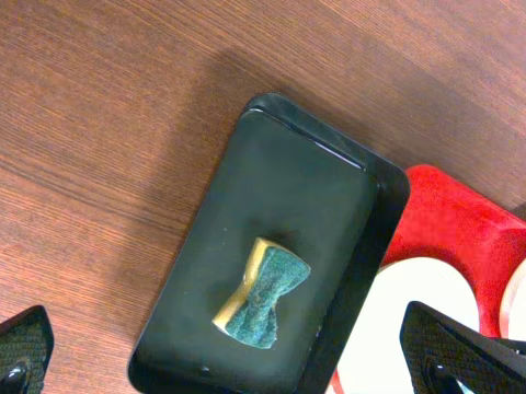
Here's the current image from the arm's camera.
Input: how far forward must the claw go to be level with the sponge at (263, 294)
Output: 7.1 in.
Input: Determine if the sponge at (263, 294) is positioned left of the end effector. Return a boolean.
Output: False
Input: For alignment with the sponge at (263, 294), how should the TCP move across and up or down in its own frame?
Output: Right by 1.2 in, then down by 5.8 in.
